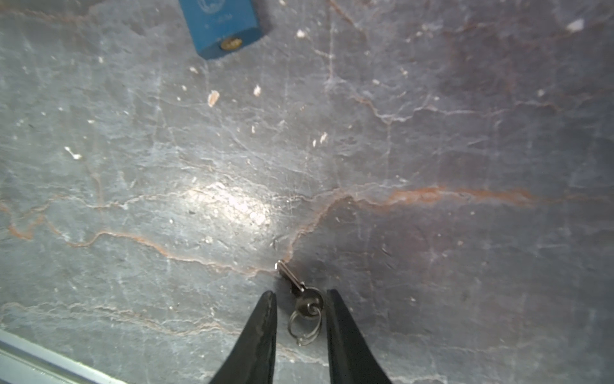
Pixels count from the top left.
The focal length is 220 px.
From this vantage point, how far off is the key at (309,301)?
Approximately 10.1 cm
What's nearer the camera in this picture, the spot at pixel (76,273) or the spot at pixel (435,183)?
The spot at pixel (435,183)
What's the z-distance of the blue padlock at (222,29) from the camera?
Approximately 7.4 cm
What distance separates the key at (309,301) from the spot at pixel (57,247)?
Approximately 13.4 cm
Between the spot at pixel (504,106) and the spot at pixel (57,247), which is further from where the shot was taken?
The spot at pixel (57,247)
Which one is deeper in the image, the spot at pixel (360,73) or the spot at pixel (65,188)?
The spot at pixel (65,188)
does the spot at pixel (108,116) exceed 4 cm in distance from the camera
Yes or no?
Yes
